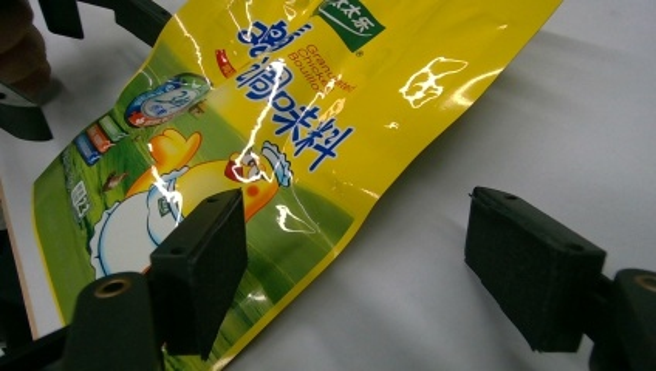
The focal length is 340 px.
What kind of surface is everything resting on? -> It is resting on a plain, smooth surface that looks white or light grey.
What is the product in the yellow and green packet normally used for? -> It is chicken bouillon, which is used to season soups and other dishes.
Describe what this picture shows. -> A shiny yellow and green packet of granulated chicken bouillon with a cartoon chicken on it lies on a pale surface, with black gripper fingers in the foreground.
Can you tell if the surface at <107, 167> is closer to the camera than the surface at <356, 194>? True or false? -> false
